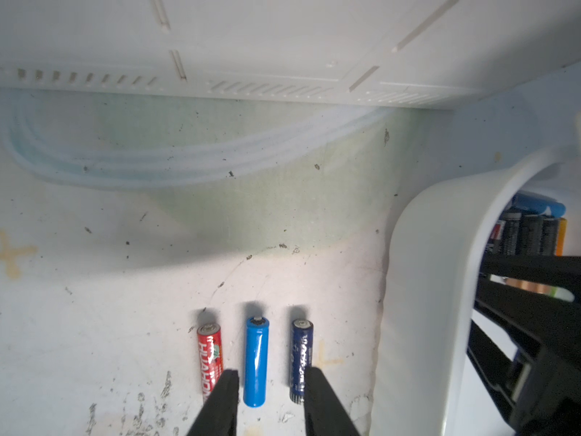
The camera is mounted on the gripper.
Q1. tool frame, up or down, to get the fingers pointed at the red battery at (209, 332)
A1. For pointing at the red battery at (209, 332), the required vertical shift in the gripper's frame is down.

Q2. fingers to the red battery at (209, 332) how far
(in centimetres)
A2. Distance is 5.5 centimetres.

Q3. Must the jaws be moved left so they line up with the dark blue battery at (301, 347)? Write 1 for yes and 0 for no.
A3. 0

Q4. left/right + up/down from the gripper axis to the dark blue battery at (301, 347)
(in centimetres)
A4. Move the gripper 1.8 centimetres right and 3.6 centimetres down.

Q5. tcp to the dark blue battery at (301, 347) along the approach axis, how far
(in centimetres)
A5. Estimated 3.9 centimetres.

